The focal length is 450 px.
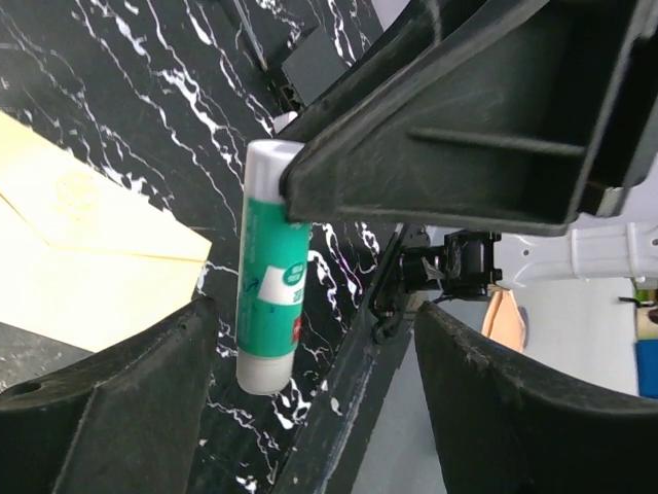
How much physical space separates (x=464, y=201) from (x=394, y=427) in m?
0.532

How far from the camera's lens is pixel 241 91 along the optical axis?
41.7 cm

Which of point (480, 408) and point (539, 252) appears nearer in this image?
point (480, 408)

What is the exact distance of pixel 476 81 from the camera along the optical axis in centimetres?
11.3

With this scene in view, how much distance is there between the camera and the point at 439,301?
2.149 ft

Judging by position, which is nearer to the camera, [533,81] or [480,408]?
[480,408]

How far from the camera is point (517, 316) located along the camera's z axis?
3.554 feet

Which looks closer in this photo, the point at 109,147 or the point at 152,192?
the point at 109,147

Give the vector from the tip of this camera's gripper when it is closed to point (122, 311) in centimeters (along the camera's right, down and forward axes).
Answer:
(-13.7, 2.5, 15.3)

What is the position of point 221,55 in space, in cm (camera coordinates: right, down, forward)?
(-9.7, -17.3, 40.0)

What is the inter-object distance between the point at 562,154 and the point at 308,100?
37.3 centimetres

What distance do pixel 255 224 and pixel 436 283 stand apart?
51.2 centimetres

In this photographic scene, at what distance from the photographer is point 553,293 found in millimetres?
2986

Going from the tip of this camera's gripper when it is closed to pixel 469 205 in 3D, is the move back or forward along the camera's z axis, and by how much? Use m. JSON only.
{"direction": "back", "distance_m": 0.023}

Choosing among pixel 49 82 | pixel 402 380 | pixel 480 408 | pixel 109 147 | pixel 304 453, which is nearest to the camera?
pixel 480 408

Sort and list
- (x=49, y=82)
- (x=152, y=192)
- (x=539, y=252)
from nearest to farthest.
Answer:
(x=49, y=82), (x=152, y=192), (x=539, y=252)

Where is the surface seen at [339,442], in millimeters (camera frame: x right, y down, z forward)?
(12, 217, 491)

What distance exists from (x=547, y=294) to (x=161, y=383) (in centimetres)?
328.1

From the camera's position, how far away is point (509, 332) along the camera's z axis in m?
1.019

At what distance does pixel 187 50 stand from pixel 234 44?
0.061 metres

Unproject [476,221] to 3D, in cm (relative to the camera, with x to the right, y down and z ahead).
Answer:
(4.0, -0.7, 12.3)

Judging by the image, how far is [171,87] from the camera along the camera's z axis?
1.161 ft

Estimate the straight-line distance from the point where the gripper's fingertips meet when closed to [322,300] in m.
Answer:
0.342

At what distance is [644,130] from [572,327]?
119.28 inches

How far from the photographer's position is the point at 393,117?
109 millimetres

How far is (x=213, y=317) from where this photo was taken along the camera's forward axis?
0.448ft

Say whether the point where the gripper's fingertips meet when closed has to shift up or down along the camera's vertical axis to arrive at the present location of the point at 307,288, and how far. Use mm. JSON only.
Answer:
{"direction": "down", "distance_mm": 25}
